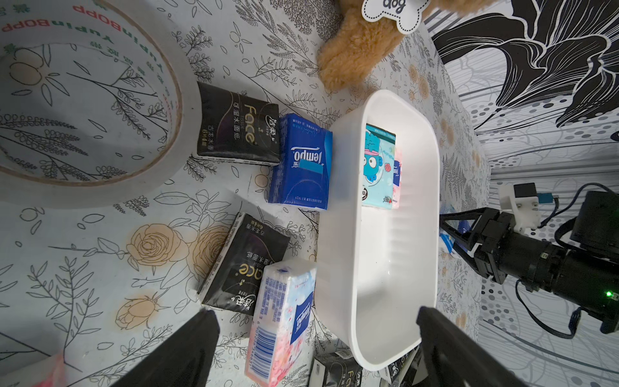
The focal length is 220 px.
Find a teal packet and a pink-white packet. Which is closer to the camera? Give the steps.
Teal packet: at (378, 167), depth: about 20.6 cm
Pink-white packet: at (284, 318), depth: about 15.3 cm
Depths: 15.3 < 20.6
Answer: pink-white packet
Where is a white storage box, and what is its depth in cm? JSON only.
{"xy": [338, 234], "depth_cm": 19.7}
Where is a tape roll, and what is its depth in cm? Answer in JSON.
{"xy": [90, 100], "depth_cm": 12.8}
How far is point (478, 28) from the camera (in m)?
0.414
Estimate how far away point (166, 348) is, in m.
0.072
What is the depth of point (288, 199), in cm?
18.1
